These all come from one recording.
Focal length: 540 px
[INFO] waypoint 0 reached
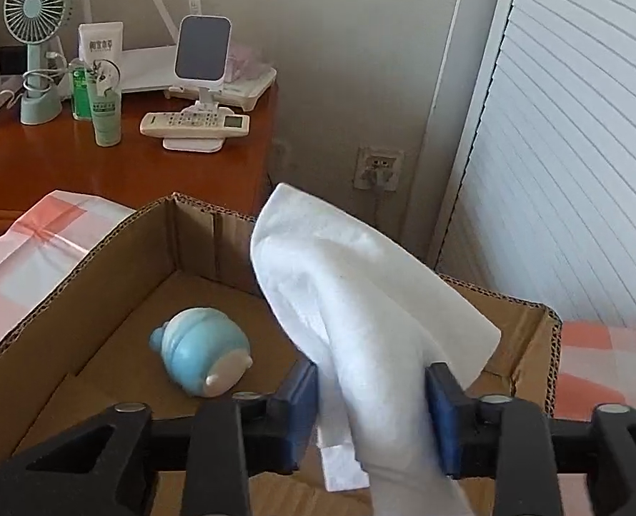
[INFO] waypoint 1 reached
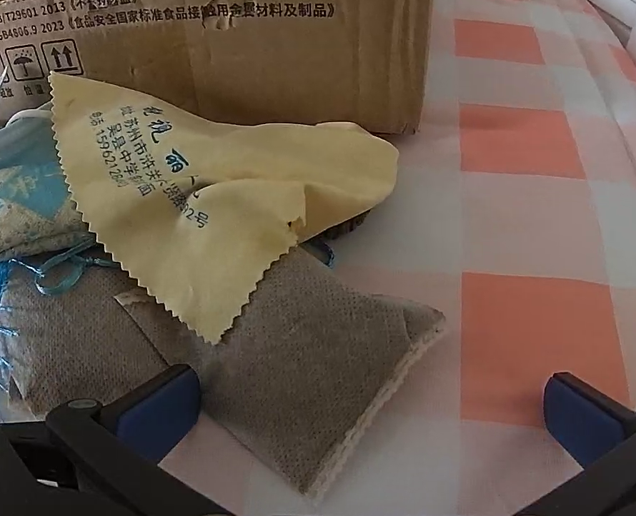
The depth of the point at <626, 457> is 73 millimetres.
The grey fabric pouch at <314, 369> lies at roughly 144 millimetres from the camera.
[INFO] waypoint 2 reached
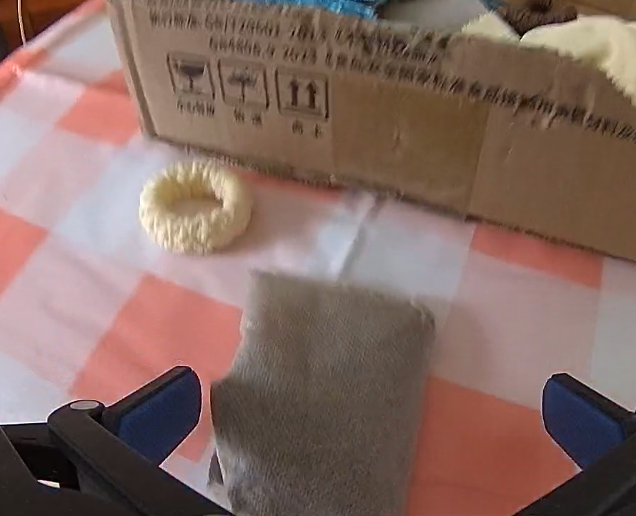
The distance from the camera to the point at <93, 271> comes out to 197 millimetres.
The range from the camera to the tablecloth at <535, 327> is 175 millimetres.
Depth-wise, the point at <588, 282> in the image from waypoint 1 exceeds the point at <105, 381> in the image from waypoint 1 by 26 millimetres.
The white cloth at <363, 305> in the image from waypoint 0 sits 148 millimetres from the camera.
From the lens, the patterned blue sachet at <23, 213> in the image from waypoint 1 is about 156 millimetres away.
